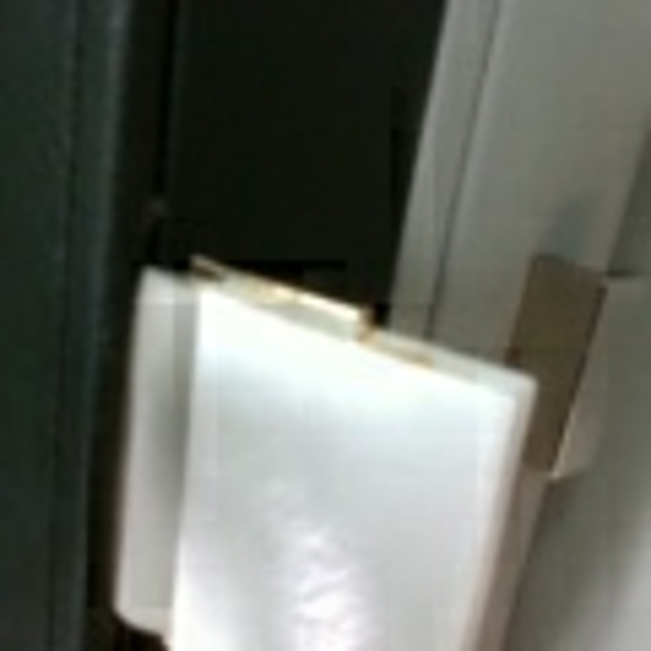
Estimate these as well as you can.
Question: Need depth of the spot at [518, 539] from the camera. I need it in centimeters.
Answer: about 18.3 centimeters

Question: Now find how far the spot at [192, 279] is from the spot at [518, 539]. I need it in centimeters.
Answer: about 12.5 centimeters

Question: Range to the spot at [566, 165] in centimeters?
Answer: about 13.5 centimeters

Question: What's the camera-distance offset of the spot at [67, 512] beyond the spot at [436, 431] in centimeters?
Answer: about 2.6 centimeters

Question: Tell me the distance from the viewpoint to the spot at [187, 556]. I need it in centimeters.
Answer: about 8.3 centimeters

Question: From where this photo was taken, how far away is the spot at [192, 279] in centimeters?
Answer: about 8.1 centimeters

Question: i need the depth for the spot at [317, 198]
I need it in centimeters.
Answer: about 9.7 centimeters

